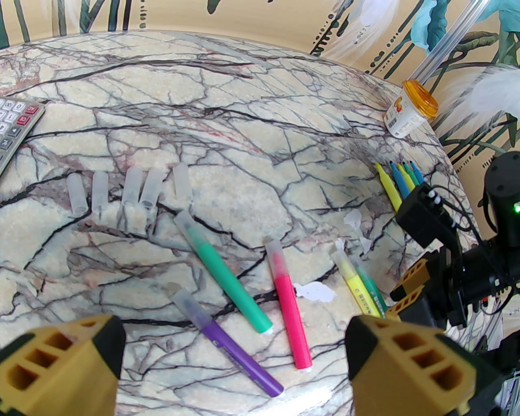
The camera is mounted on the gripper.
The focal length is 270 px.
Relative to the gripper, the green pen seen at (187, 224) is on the left.
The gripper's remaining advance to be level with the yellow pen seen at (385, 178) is 27.0 centimetres.
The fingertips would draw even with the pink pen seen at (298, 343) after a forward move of 6.8 centimetres.
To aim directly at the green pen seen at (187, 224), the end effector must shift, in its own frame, down.
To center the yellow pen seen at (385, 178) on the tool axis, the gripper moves 24.5 centimetres right and 5.6 centimetres down.
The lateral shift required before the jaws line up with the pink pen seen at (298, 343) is 6.4 centimetres right.
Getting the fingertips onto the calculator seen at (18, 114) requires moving 23.4 centimetres left, 7.0 centimetres up and 18.6 centimetres forward.
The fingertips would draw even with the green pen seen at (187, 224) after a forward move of 14.1 centimetres.
